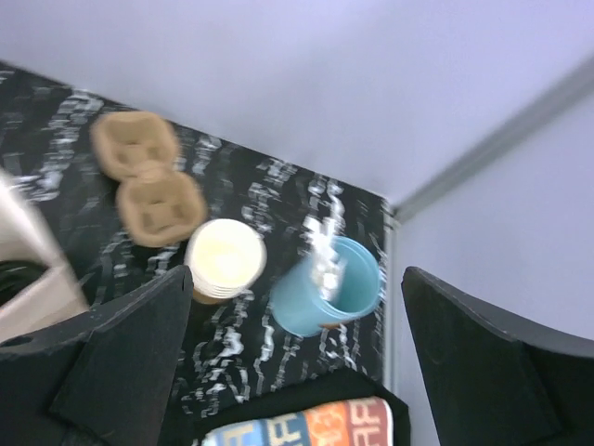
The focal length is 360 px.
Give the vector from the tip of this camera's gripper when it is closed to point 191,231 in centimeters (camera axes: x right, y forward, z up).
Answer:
(-15.3, 36.5, 1.2)

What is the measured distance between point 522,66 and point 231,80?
0.409 metres

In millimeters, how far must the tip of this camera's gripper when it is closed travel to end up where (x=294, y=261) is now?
482

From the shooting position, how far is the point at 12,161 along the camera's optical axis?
0.522 m

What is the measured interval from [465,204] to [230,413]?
491 millimetres

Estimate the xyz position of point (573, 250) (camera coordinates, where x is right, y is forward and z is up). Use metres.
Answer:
(0.323, 0.426, -0.028)

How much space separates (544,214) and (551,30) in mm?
224

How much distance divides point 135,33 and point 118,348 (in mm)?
548

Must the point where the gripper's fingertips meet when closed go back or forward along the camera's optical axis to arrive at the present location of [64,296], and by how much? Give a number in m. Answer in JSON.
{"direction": "forward", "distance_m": 0.152}

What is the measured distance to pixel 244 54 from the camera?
0.514 m

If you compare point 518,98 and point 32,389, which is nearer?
point 32,389

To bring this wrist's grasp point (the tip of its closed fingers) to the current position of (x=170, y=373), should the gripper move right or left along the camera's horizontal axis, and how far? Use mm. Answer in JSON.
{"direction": "left", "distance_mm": 43}

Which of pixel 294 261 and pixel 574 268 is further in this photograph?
pixel 294 261

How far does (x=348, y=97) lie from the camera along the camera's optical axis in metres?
0.558

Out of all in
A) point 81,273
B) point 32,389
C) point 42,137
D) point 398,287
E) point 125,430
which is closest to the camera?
point 32,389

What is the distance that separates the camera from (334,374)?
559 millimetres

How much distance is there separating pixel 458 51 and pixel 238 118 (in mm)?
352

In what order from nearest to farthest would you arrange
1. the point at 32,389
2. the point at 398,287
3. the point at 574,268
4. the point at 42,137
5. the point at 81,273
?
the point at 32,389
the point at 574,268
the point at 81,273
the point at 42,137
the point at 398,287

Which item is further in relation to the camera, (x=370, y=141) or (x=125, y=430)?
(x=370, y=141)

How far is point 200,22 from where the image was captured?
480 mm

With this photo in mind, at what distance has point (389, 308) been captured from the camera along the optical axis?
666mm

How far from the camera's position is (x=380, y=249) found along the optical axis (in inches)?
28.04

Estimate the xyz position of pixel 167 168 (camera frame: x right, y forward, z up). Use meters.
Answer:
(-0.196, 0.534, 0.086)

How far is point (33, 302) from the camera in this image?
25.5 centimetres

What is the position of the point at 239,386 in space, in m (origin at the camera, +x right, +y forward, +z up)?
(-0.086, 0.512, -0.225)

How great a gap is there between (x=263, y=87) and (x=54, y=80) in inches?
13.96

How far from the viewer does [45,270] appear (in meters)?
0.373
